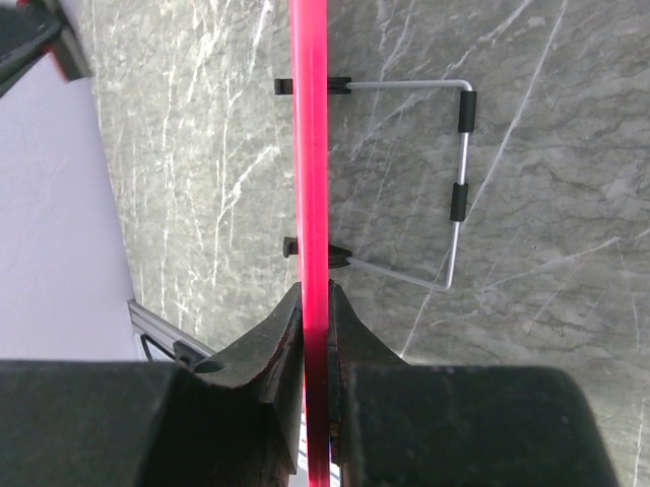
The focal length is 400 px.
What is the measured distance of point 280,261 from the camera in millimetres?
444

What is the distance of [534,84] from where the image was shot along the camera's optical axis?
237mm

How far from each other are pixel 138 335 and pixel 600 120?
2.838ft

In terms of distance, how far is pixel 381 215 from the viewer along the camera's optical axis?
0.337 metres

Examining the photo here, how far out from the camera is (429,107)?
0.934ft

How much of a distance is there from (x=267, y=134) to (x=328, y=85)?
108mm

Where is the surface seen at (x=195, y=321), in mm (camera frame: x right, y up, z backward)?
(-219, -127, -633)

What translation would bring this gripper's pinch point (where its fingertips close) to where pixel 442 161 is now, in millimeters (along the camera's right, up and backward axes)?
(84, 76, -139)

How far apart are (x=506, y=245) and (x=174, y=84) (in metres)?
0.438

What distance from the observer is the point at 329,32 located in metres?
0.324

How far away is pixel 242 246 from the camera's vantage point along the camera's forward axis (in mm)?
487

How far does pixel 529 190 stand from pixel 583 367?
122 mm

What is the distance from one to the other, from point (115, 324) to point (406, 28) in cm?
79.3

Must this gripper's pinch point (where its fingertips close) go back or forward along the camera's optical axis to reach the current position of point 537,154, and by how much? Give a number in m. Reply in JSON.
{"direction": "forward", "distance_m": 0.096}

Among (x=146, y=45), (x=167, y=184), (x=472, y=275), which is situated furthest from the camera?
(x=167, y=184)

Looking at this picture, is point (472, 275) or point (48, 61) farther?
point (48, 61)

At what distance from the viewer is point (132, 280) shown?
780mm

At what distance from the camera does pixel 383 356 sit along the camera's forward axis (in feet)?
0.273

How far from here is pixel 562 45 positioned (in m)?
0.223

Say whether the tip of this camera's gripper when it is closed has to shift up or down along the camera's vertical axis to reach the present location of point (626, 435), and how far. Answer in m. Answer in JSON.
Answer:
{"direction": "down", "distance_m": 0.106}

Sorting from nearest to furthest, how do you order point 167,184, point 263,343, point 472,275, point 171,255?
1. point 263,343
2. point 472,275
3. point 167,184
4. point 171,255

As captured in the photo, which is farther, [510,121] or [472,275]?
[472,275]

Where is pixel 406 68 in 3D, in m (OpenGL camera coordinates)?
(0.053, 0.126, -0.288)

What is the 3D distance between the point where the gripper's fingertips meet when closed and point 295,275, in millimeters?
288

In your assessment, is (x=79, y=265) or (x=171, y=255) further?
(x=79, y=265)

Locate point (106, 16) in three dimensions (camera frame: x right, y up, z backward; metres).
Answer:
(-0.330, 0.327, -0.573)

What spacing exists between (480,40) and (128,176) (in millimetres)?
599
